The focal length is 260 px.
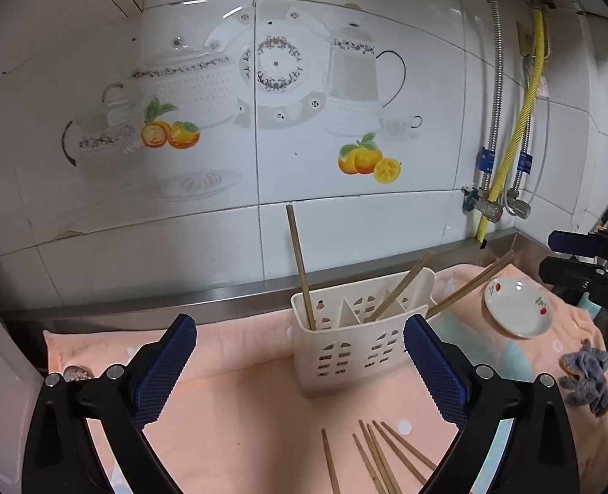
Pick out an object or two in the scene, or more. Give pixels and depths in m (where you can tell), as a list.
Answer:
- holder (360,341): 0.263 m
- loose chopsticks (377,464)
- towel (233,396): 0.302 m

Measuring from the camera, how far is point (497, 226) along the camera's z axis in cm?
49.9

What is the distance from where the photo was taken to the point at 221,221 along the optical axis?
11.60 inches

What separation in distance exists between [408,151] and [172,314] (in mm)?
391

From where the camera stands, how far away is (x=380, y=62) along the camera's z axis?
0.25 meters

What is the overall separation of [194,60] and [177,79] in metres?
0.03

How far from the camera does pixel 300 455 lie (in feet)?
0.77

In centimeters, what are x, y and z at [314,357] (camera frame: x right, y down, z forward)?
(1.2, 12.1, 26.5)

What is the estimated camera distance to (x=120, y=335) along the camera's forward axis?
0.920 feet

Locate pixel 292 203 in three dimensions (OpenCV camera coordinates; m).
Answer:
(-0.015, -0.053, 0.313)

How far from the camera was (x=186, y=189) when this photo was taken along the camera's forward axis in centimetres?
26.2

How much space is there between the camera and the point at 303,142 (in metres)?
0.28

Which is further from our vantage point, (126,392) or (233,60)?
(233,60)

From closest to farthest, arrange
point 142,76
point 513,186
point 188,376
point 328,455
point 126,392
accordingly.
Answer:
1. point 126,392
2. point 142,76
3. point 328,455
4. point 188,376
5. point 513,186

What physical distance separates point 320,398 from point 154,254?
0.938 feet

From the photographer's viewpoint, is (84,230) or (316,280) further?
(316,280)

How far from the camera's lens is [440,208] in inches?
15.81

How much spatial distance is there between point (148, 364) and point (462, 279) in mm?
547
